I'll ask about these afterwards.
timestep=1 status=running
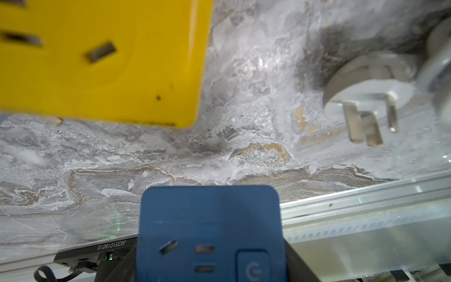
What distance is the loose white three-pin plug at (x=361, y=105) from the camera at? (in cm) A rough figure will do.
10
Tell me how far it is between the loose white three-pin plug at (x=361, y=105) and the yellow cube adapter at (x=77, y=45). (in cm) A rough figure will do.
12
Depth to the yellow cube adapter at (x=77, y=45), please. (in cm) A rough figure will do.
3
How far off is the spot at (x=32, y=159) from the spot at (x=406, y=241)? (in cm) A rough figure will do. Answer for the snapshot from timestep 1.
57
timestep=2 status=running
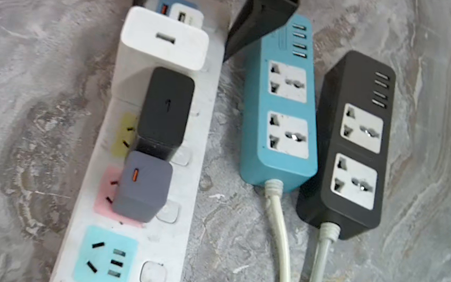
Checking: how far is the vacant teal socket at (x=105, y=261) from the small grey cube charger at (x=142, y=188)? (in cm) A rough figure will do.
5
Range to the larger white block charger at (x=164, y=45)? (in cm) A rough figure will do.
22
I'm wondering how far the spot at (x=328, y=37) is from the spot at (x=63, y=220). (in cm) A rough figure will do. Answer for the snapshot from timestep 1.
29
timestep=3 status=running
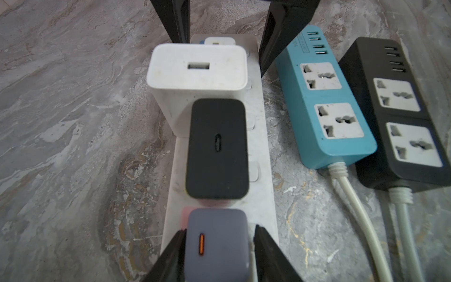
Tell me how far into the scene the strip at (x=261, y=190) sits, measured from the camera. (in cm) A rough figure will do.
11
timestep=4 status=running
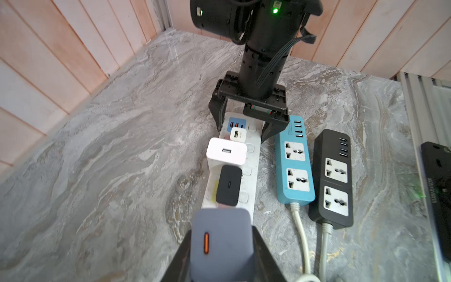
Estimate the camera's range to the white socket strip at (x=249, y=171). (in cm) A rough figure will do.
27
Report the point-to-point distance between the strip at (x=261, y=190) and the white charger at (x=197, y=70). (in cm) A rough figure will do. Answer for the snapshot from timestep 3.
8
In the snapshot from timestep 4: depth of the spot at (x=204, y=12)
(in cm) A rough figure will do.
19
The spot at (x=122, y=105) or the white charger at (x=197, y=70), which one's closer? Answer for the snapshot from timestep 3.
white charger at (x=197, y=70)
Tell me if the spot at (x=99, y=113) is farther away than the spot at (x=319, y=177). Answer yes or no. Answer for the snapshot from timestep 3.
Yes.
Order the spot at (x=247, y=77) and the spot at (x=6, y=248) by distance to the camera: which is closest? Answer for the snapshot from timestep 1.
spot at (x=247, y=77)
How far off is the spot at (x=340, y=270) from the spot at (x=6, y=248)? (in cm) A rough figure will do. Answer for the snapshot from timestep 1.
66
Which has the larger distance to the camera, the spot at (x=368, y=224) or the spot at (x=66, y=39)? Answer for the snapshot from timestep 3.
spot at (x=66, y=39)
